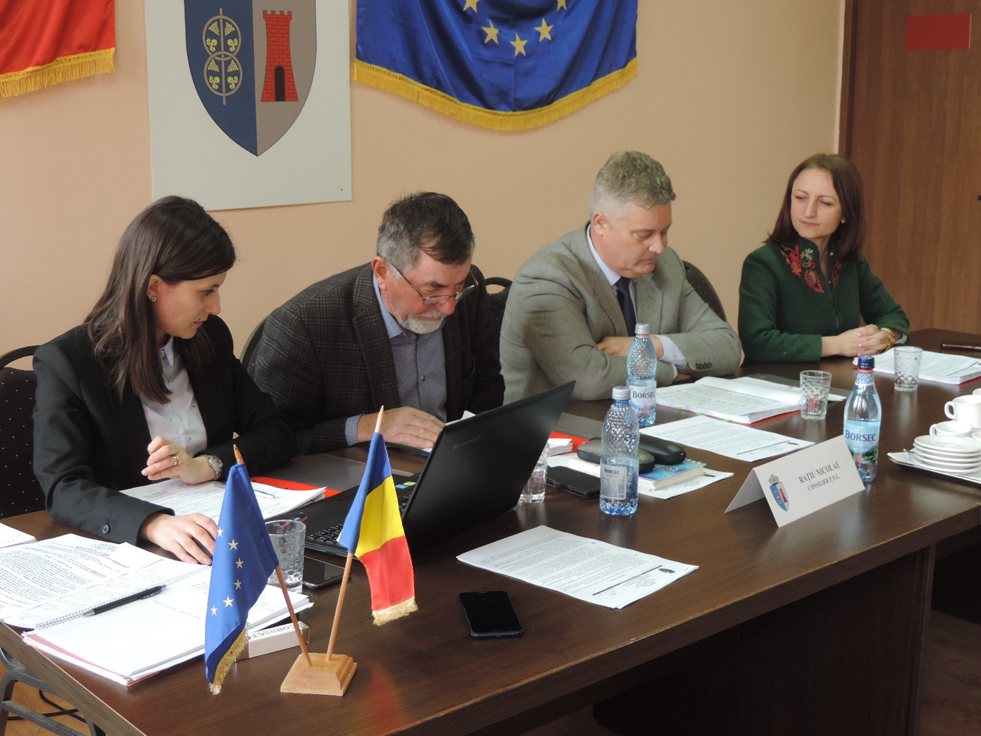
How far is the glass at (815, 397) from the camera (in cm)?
290.1
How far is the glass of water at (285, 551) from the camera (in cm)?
189.7
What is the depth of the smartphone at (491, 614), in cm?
180.2
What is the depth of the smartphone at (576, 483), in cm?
242.9
